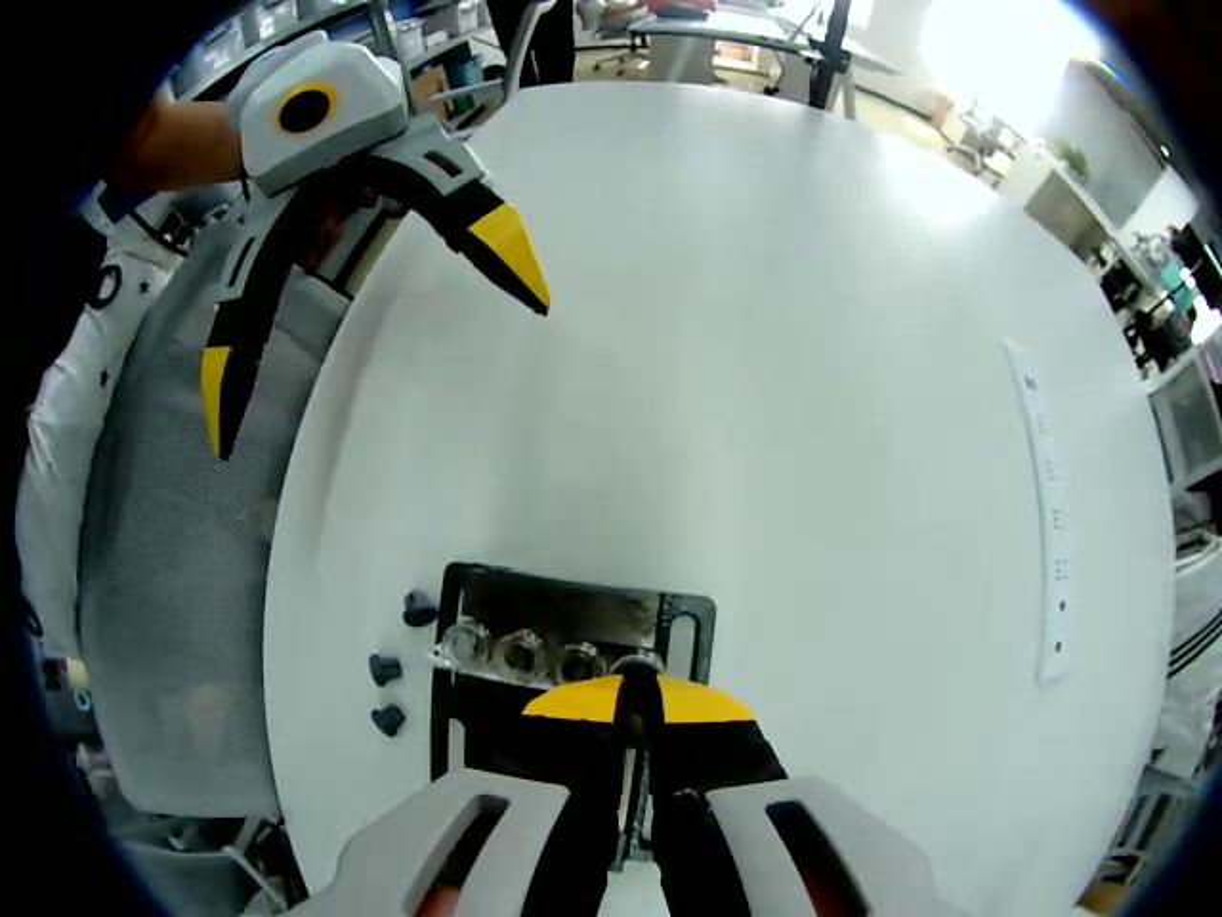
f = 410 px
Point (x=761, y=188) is 0.0 cm above the tabletop.
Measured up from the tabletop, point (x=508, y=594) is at 4.5 cm.
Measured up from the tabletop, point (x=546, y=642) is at 4.7 cm.
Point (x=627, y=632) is 4.6 cm above the tabletop.
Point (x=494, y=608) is 4.5 cm above the tabletop.
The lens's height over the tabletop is 20.1 cm.
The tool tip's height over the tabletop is 6.4 cm.
